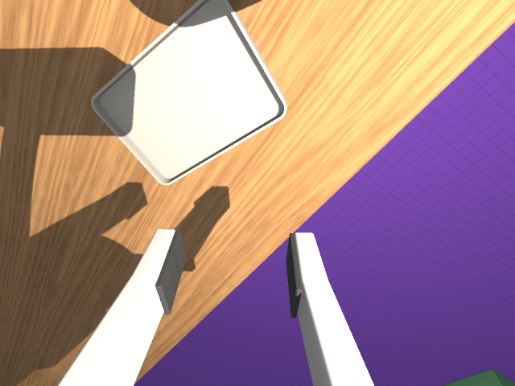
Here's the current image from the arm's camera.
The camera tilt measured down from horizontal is 57 deg.
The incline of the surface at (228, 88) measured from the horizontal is 0 deg.
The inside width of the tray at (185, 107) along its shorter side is 9cm.
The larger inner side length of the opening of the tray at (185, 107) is 14cm.
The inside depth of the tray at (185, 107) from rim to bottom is 1cm.
